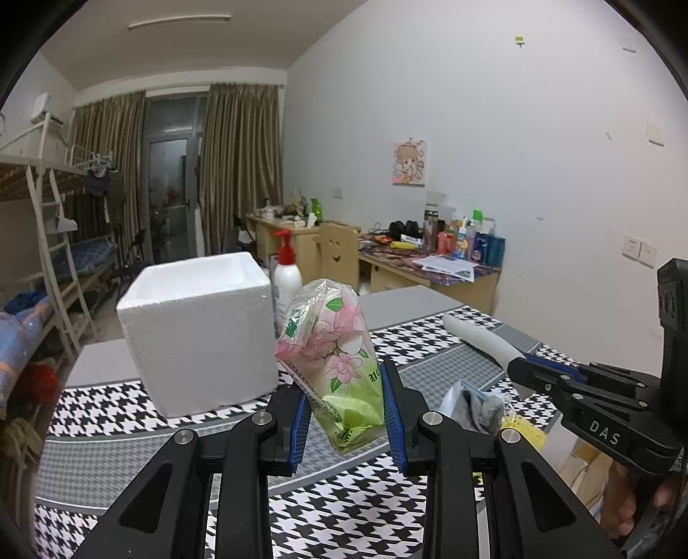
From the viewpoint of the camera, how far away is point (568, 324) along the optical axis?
2.899ft

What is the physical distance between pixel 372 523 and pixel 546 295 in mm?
1226

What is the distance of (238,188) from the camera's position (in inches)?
130.06

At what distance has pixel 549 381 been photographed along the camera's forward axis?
13.0 centimetres

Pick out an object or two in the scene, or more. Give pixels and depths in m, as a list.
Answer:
- flowered green-and-pink tissue pack [339,361]: 0.103 m
- white foam box [198,327]: 0.248 m

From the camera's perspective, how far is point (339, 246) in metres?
1.311

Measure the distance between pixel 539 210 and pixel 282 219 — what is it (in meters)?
2.294

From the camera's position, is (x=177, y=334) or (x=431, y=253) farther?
(x=431, y=253)

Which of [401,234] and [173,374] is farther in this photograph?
[401,234]

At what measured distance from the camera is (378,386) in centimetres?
10.4

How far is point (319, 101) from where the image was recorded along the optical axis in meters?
2.335

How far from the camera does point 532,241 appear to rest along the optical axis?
0.998 metres

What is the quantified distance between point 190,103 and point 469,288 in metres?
4.189

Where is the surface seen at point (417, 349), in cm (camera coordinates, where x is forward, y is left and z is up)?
(46.4, -12.9, -9.2)

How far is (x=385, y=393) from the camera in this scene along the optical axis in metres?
0.100

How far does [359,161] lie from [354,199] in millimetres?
340

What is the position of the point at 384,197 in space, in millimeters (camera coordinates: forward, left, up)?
(1827, -282, 747)

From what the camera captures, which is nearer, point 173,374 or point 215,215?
point 173,374
